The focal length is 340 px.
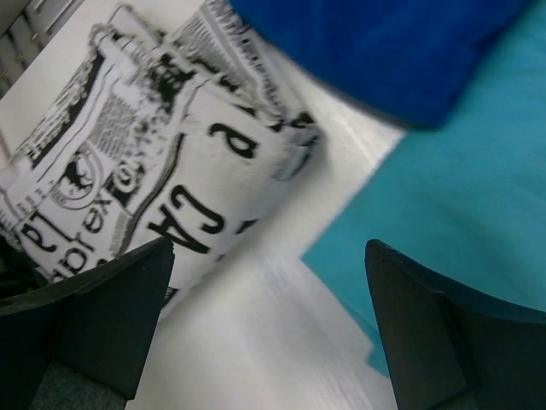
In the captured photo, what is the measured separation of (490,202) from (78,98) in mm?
270

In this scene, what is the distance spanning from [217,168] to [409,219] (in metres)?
0.11

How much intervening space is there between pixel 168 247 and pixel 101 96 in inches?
5.50

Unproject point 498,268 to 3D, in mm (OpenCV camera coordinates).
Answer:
(111, 33, 168)

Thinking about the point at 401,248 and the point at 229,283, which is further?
the point at 229,283

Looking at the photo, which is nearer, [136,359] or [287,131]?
[136,359]

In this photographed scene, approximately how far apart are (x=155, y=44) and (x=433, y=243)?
0.21 metres

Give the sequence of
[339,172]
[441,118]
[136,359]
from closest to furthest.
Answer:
[136,359] → [441,118] → [339,172]

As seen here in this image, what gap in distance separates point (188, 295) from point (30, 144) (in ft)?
0.55

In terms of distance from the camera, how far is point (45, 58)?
315 mm

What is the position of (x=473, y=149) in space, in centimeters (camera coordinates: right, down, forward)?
(9.8, -2.7, 16.9)

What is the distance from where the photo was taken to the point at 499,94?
16.5cm

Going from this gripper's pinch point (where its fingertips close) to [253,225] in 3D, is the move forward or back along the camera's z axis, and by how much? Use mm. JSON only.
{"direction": "forward", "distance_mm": 57}

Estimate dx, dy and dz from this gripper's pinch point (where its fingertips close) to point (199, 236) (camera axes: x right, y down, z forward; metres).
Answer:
(-0.041, 0.000, 0.043)

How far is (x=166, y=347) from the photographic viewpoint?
26.4 centimetres

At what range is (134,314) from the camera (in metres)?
0.11

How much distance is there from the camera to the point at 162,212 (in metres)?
0.20

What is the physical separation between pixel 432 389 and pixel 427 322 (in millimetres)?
16

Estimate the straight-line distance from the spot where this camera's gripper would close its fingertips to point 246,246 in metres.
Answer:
0.09

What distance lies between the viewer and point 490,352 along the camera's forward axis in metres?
0.06

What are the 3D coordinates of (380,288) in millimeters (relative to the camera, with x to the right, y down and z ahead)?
(37, 32, 126)

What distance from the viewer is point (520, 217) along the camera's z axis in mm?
162

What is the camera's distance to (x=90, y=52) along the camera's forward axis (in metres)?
0.23

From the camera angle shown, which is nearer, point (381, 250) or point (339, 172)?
point (381, 250)

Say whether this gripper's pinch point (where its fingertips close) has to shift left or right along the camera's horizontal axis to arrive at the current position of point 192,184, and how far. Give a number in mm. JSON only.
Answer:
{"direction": "left", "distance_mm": 44}

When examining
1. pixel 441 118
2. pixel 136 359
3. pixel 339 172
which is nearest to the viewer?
pixel 136 359

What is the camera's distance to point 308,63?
200mm
